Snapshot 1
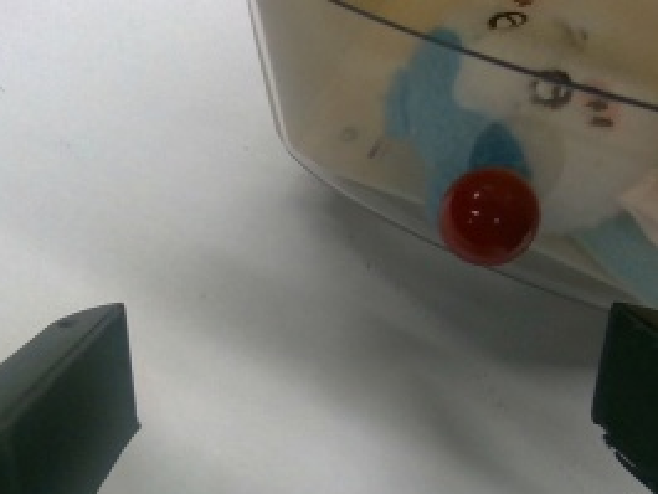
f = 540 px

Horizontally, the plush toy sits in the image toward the right.
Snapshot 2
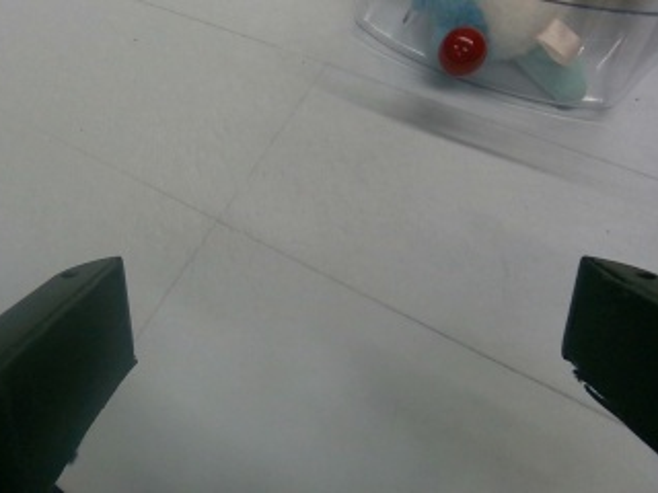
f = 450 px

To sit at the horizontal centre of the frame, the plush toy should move left.
